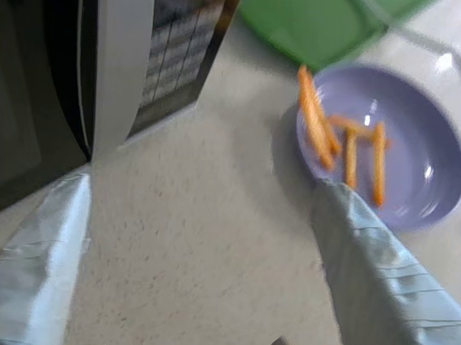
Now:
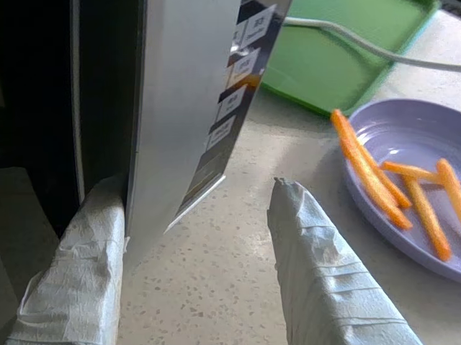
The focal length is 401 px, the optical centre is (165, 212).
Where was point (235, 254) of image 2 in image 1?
[196, 157]
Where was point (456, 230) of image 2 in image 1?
[369, 177]
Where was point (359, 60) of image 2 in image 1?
[360, 17]
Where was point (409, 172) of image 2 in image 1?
[352, 127]
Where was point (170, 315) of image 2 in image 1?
[143, 185]
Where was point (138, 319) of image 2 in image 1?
[123, 183]
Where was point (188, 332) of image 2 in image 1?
[151, 198]
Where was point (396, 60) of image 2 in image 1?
[392, 28]
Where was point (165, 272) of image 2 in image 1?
[147, 159]
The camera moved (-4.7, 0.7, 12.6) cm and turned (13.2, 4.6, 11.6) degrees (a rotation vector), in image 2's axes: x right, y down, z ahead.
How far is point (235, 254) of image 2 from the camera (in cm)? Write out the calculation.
In image 1: (196, 157)
Lens distortion: small
With the camera's turn undone = (196, 157) rotated by (-13.2, -4.6, -11.6) degrees = (161, 247)
Shift in x = 161 - 235 = -74 px
Pixels from centre = 161 - 165 = -4 px
Depth = (focal length · move right - pixels from centre · move ahead) / shift = (401 · (-4.7) - (-4) · 12.6) / (-74) = (-1884.7 - (-50.4)) / (-74) = -1834.3 / (-74) = 24.8 cm
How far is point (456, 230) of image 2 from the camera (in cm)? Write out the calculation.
In image 1: (369, 177)
Lens distortion: small
With the camera's turn undone = (369, 177) rotated by (-13.2, -4.6, -11.6) degrees = (328, 233)
Shift in x = 328 - 456 = -128 px
Pixels from centre = 328 - 165 = 163 px
Depth = (focal length · move right - pixels from centre · move ahead) / shift = (401 · (-4.7) - 163 · 12.6) / (-128) = (-1884.7 - 2053.8) / (-128) = -3938.5 / (-128) = 30.8 cm
